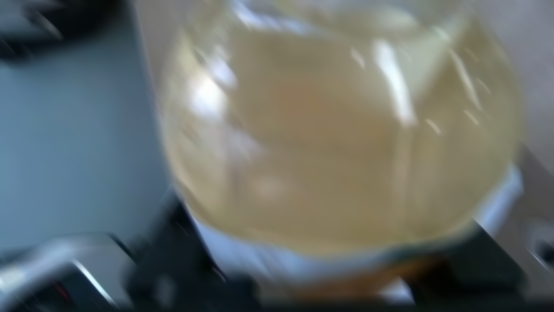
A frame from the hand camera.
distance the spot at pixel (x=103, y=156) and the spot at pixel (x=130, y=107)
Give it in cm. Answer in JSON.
{"answer_cm": 22.6}

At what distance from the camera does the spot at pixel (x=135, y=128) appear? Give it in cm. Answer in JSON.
{"answer_cm": 106.5}

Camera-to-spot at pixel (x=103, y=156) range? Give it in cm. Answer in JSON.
{"answer_cm": 99.8}

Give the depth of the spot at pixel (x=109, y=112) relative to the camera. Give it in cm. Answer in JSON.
{"answer_cm": 109.1}

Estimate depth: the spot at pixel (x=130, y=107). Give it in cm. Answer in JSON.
{"answer_cm": 111.0}

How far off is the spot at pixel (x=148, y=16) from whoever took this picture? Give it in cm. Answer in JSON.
{"answer_cm": 42.4}

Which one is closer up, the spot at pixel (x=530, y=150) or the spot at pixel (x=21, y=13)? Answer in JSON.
{"answer": "spot at pixel (x=530, y=150)"}

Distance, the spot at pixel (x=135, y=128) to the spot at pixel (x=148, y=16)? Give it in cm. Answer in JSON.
{"answer_cm": 73.6}

